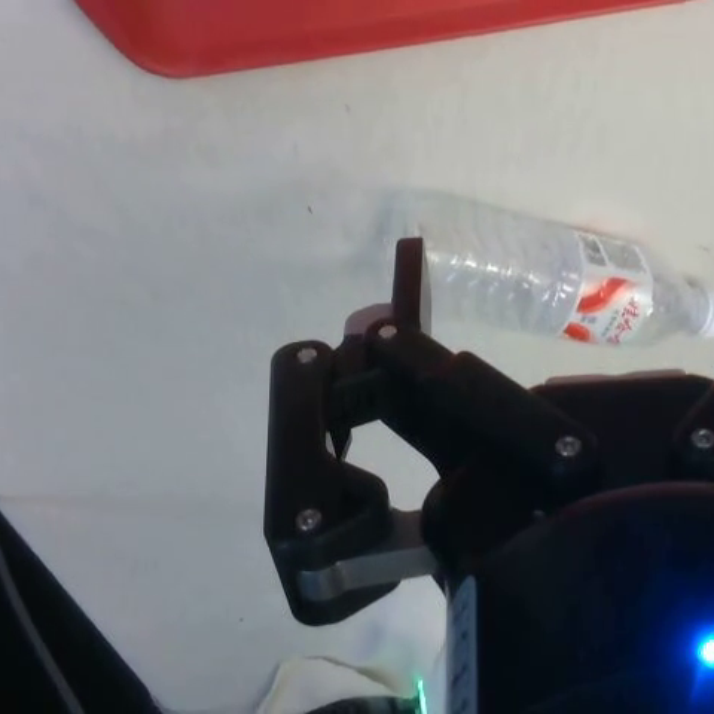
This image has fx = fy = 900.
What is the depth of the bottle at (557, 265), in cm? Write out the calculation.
Physical span ~ 6.7 cm
Opposite edges: (541, 334), (567, 227)
Span in pixels = sqrt((567 - 541)**2 + (334 - 227)**2) = 110 px
Depth = focal length * physical span / span in pixels = 900 * 6.7 / 110 = 54.8 cm
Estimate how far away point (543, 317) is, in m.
0.54
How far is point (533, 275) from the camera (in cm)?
52.1
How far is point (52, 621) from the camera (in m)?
0.77
